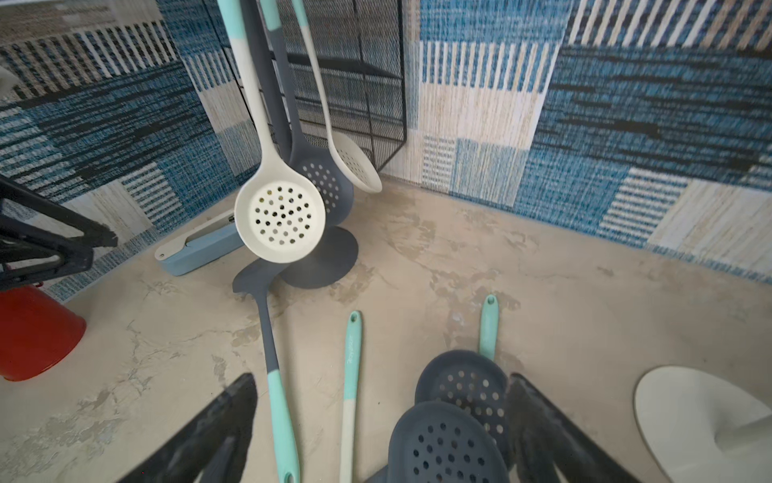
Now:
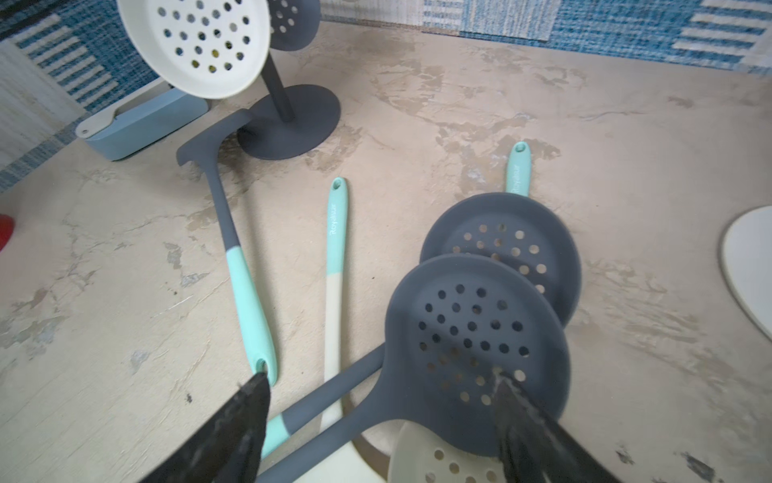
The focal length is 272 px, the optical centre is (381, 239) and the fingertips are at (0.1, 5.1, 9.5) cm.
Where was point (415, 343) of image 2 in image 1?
[410, 468]
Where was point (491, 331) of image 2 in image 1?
[464, 463]
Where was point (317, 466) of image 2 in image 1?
out of view
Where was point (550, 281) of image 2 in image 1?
[506, 424]
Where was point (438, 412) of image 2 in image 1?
out of view
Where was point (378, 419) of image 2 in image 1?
out of view
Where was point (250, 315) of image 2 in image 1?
[283, 432]
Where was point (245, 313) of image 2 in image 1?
[279, 430]
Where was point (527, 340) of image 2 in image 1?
[487, 473]
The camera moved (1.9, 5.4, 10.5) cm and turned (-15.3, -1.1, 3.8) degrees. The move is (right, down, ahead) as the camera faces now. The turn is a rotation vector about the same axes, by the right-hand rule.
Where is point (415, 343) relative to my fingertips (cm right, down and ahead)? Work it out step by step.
In image 1: (410, 468)
Lens distortion: small, but non-square pixels can throw off triangulation
Depth ≈ 18.4 cm
Right of the camera ≈ 2.3 cm
Down from the camera ≈ 6.6 cm
Offset = (right, down, depth) - fingertips = (2.3, 6.6, 18.4) - (0.1, 5.1, 9.5) = (2.2, 1.5, 8.9) cm
Between the fingers? no
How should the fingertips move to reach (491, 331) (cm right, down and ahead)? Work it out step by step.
In image 1: (464, 463)
Lens distortion: small, but non-square pixels can throw off triangulation
Depth ≈ 15.9 cm
Right of the camera ≈ 6.4 cm
Down from the camera ≈ 5.0 cm
Offset = (right, down, depth) - fingertips = (6.4, 5.0, 15.9) - (0.1, 5.1, 9.5) = (6.3, -0.1, 6.4) cm
Between the fingers? no
